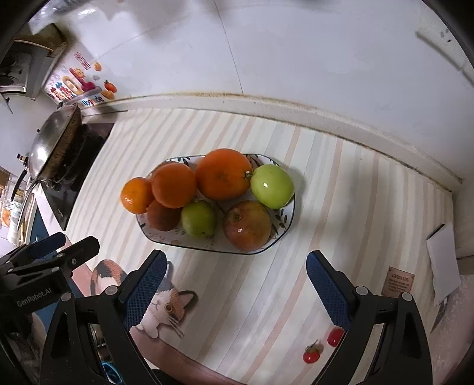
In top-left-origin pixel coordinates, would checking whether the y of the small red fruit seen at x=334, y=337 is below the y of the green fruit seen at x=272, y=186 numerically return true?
No
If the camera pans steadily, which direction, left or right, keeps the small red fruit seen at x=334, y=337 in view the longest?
Right
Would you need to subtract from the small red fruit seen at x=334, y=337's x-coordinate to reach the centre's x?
Yes
